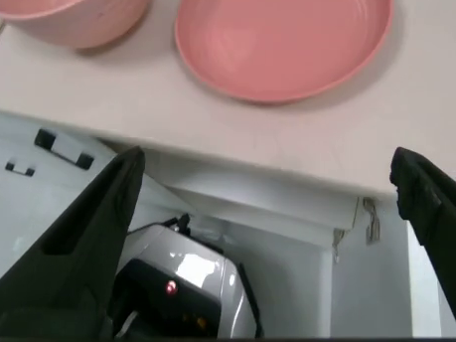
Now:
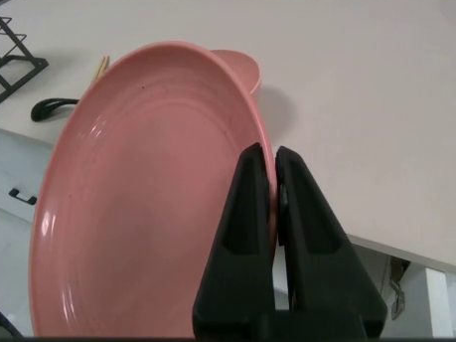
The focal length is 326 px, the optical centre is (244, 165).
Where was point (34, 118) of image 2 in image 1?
out of view
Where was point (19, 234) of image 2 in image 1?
out of view
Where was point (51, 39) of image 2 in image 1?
out of view
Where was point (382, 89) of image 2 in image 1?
out of view
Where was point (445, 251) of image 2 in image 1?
hidden
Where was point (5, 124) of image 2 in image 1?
out of view
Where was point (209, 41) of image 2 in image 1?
out of view
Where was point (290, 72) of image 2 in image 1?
out of view
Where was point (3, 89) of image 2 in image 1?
out of view
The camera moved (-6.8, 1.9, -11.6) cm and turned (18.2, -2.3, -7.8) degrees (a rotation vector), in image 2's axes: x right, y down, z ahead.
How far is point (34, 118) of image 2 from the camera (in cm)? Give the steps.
Same point in image 1: out of view, so can't triangulate
Depth by eye ~ 53.3 cm
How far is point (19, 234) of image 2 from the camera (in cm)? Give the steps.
Same point in image 1: out of view, so can't triangulate
Depth by eye ~ 138.8 cm
